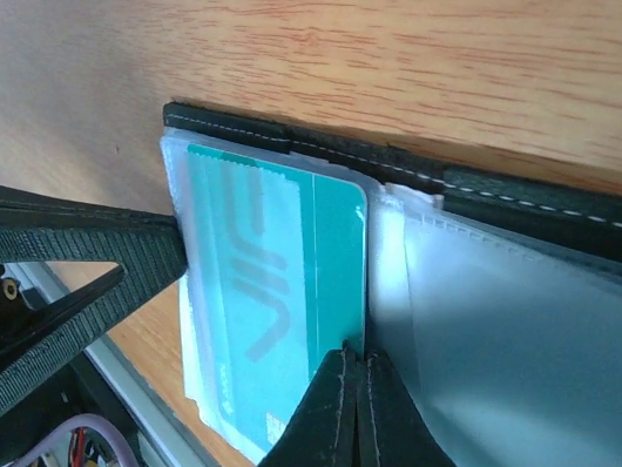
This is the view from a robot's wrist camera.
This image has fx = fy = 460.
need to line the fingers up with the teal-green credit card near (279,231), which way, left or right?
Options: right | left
left
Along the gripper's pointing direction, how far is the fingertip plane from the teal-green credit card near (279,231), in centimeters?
1.6 cm
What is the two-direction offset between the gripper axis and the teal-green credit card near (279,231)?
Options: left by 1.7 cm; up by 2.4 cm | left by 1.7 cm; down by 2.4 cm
left by 1.7 cm; up by 2.4 cm
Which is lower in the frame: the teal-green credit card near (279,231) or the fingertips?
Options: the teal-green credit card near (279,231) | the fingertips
the fingertips
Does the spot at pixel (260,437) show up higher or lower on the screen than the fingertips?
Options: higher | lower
lower
